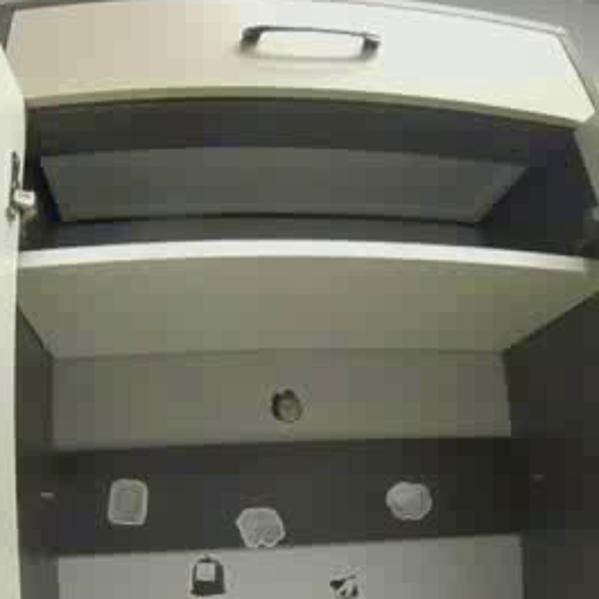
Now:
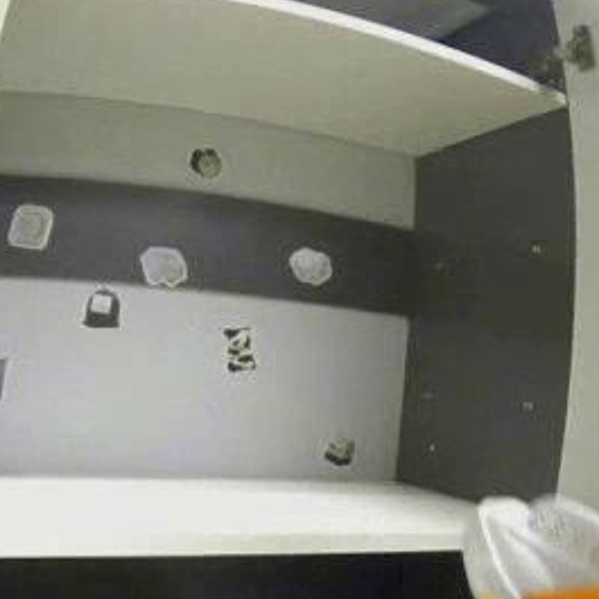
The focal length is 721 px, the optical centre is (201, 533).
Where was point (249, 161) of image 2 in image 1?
[329, 396]
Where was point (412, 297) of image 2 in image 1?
[520, 511]
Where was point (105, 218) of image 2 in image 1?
[196, 484]
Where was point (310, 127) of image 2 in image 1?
[382, 347]
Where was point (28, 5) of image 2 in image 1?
[53, 295]
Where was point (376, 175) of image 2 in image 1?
[463, 382]
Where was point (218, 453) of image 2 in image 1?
out of view
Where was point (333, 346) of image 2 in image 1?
[443, 579]
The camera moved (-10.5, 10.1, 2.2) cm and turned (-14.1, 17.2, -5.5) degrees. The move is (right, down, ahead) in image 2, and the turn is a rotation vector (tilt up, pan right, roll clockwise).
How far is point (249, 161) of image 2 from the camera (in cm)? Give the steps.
In image 1: (329, 396)
Lens distortion: too large to triangulate
Depth ~ 63.8 cm
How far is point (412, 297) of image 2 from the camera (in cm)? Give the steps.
In image 1: (520, 511)
Lens distortion: too large to triangulate
Depth ~ 71.2 cm
